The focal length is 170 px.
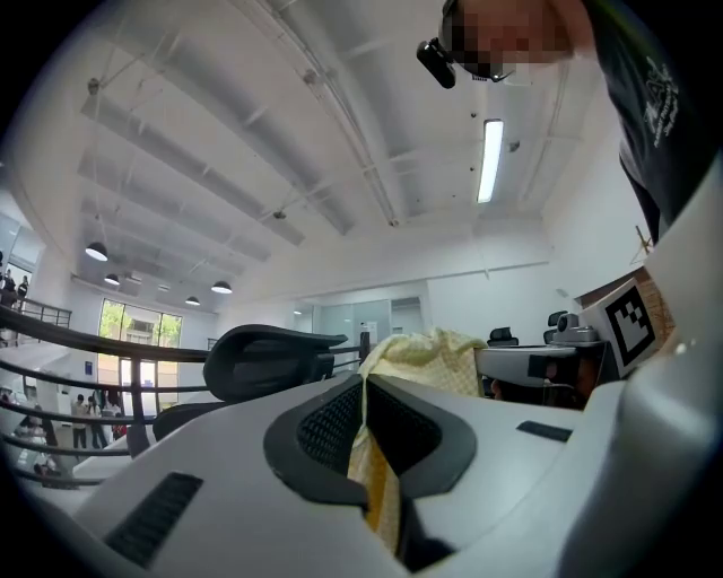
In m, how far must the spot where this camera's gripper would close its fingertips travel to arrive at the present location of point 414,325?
5.58

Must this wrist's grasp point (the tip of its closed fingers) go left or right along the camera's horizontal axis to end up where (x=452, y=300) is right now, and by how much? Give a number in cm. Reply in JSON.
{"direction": "right", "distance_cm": 166.7}

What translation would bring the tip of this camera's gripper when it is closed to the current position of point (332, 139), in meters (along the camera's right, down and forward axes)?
(-0.437, -2.246, 1.858)

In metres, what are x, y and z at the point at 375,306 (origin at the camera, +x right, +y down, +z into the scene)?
(0.433, 0.519, 5.551)

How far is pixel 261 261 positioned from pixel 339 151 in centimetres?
429.3

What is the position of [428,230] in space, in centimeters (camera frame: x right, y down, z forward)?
(136.4, -123.7, 327.7)

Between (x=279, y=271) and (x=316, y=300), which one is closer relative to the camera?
(x=279, y=271)

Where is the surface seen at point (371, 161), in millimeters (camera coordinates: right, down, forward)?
(126, -1881, 2138)

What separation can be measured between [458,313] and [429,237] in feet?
5.21

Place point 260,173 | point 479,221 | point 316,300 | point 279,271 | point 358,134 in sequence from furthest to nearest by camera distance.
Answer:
point 316,300
point 279,271
point 479,221
point 260,173
point 358,134

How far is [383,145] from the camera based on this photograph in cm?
196.7

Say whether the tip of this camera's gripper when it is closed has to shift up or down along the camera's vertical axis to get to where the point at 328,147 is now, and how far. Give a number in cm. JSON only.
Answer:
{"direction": "up", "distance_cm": 221.4}

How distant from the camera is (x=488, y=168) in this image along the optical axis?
151.3cm

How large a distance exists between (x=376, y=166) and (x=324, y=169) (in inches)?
36.74

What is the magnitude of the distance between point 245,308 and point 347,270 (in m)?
4.34

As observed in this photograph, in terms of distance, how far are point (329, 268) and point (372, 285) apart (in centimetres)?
125.1

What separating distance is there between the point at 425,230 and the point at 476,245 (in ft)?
3.44

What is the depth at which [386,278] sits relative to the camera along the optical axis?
3.49 metres

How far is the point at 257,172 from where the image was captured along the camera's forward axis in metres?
2.38

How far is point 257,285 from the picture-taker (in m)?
5.30

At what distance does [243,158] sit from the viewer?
2.07 metres

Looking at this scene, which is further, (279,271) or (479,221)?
(279,271)

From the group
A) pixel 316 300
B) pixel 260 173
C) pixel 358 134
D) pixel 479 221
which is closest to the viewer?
pixel 358 134

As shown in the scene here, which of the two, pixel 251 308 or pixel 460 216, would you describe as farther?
pixel 251 308

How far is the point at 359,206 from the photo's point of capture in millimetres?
3342

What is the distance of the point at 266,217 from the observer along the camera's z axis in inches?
107.84

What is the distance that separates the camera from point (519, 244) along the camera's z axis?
246.6 centimetres
